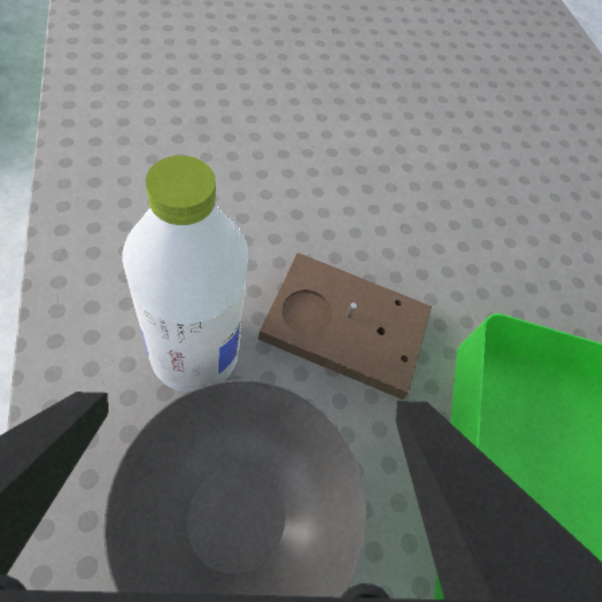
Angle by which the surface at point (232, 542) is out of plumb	90°
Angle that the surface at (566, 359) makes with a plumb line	0°
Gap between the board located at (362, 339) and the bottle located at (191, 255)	1.5cm
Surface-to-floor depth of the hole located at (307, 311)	0.5cm
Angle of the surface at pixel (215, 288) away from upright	27°
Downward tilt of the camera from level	61°
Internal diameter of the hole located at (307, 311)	3.9cm
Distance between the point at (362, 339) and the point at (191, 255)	18.9cm
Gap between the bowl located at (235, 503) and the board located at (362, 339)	5.7cm
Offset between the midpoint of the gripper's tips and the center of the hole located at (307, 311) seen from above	15.5cm
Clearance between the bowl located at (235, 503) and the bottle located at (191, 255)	1.6cm
